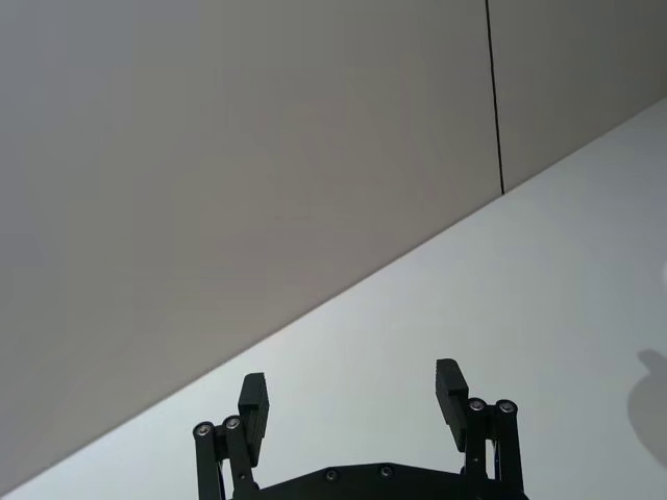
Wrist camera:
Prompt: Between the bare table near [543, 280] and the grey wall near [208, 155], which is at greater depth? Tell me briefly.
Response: Looks like the bare table.

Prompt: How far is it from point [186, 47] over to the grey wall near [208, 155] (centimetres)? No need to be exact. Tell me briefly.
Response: About 8 cm.

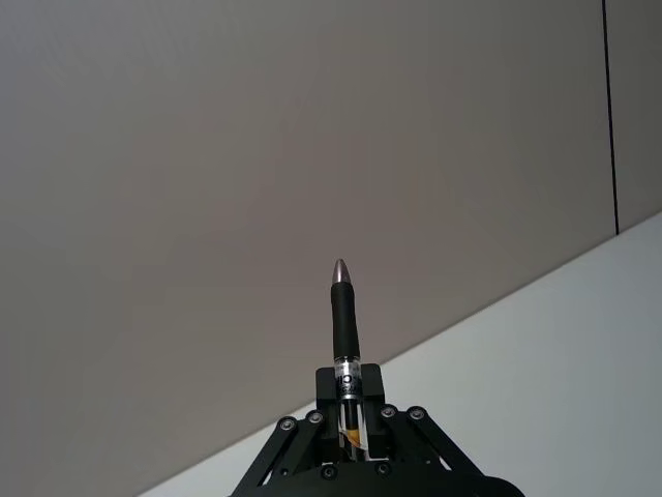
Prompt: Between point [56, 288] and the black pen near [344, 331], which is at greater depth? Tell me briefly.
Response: Looks like point [56, 288].

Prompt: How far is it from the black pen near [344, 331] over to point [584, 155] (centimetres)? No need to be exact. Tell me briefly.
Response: About 42 cm.

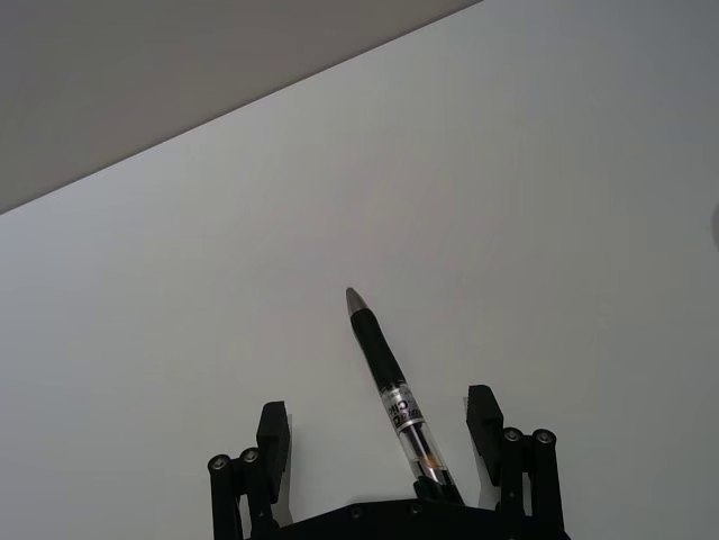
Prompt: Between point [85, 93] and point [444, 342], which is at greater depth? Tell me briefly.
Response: Looks like point [85, 93].

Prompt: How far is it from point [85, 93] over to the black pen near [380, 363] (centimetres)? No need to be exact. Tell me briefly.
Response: About 23 cm.

